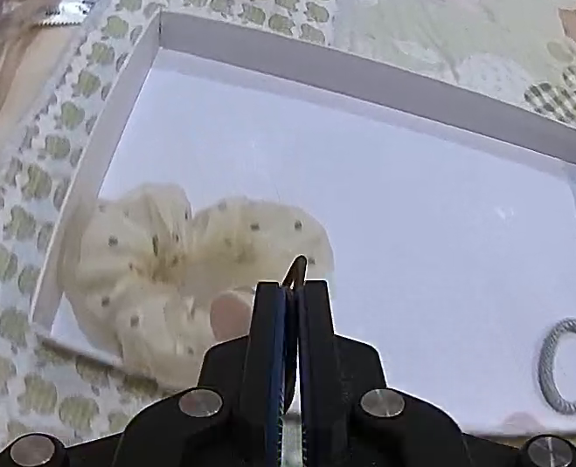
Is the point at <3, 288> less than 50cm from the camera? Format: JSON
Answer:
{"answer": true}
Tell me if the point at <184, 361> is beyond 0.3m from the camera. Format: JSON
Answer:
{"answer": false}
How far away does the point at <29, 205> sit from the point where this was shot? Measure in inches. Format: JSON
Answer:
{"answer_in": 10.7}
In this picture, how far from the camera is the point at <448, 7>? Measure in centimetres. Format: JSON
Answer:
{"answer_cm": 41.4}
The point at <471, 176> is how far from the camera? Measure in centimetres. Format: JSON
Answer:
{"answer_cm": 34.0}
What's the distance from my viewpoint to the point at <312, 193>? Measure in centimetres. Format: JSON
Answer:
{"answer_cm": 31.0}
